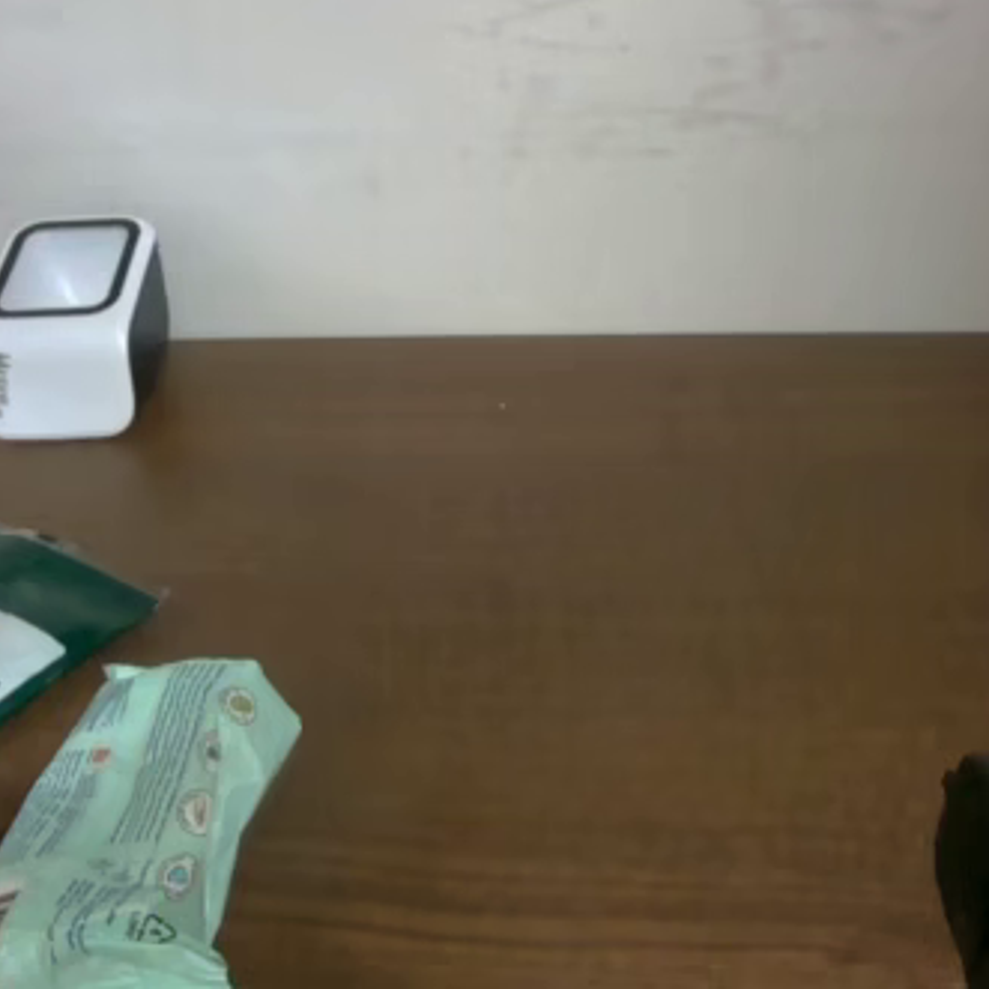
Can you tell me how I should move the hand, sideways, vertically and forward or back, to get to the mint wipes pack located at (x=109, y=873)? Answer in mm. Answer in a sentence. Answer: To touch the mint wipes pack located at (x=109, y=873), the robot must shift its gripper 83 mm left, 128 mm down and 105 mm forward.
